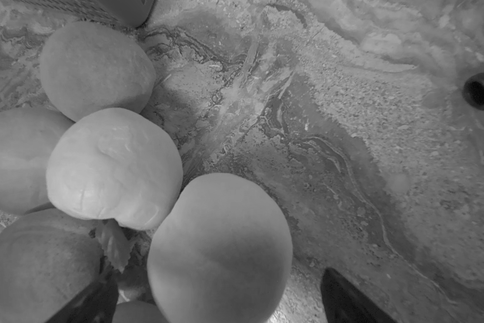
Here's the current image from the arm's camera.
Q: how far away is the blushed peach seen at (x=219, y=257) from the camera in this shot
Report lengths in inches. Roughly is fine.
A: 3 in.
